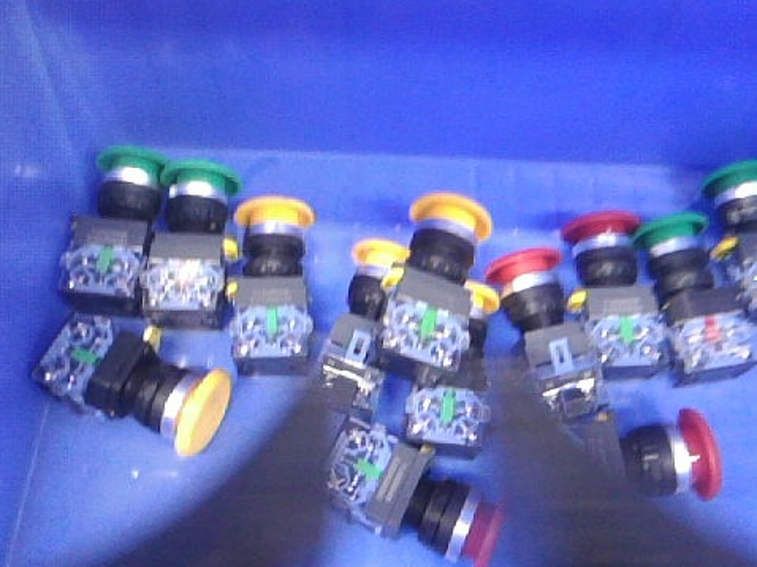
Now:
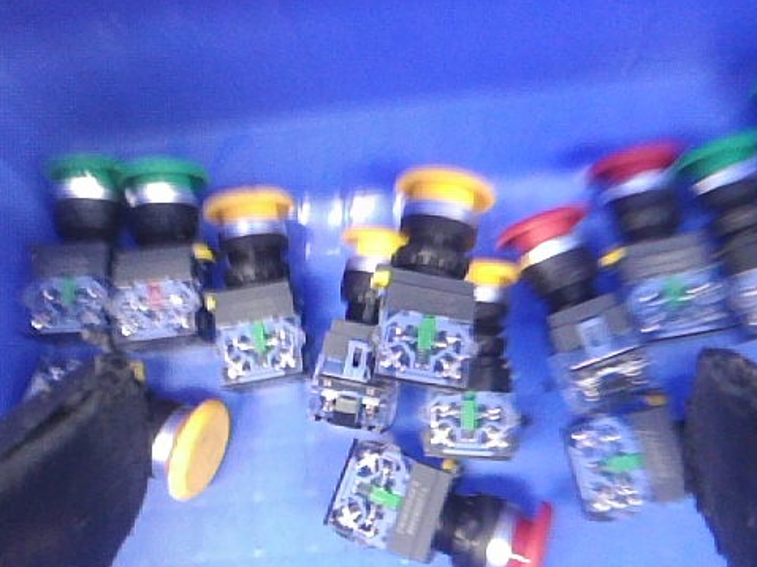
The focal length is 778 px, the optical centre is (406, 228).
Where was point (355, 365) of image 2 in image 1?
[357, 352]
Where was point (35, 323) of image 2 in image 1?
[71, 283]
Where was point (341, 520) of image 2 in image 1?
[328, 483]
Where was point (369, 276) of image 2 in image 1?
[378, 280]
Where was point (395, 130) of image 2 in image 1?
[403, 175]
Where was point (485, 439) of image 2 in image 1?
[459, 431]
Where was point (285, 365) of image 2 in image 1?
[291, 349]
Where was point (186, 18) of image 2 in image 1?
[264, 42]
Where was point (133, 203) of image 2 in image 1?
[173, 194]
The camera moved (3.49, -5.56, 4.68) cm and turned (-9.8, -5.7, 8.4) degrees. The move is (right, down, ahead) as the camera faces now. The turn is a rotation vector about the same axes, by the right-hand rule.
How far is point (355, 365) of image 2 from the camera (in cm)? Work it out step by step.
Same point in image 1: (357, 352)
Lens distortion: small
Corrected for the turn = (357, 352) rotated by (9.8, 5.7, -8.4) degrees = (443, 218)
Parallax in y = 218 - 365 = -147 px
Pixels from centre = 218 - 228 = -10 px
Depth = (focal length * move down - pixels from centre * move ahead) / parallax = (778 * (-5.56) - (-10) * 4.68) / (-147) = (-4325.68 - (-46.8)) / (-147) = -4278.88 / (-147) = 29.1 cm
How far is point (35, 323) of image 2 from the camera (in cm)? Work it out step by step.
Same point in image 1: (71, 283)
Lens distortion: small
Corrected for the turn = (71, 283) rotated by (9.8, 5.7, -8.4) degrees = (161, 191)
Parallax in y = 191 - 323 = -132 px
Pixels from centre = 191 - 228 = -37 px
Depth = (focal length * move down - pixels from centre * move ahead) / parallax = (778 * (-5.56) - (-37) * 4.68) / (-132) = (-4325.68 - (-173.16)) / (-132) = -4152.52 / (-132) = 31.5 cm
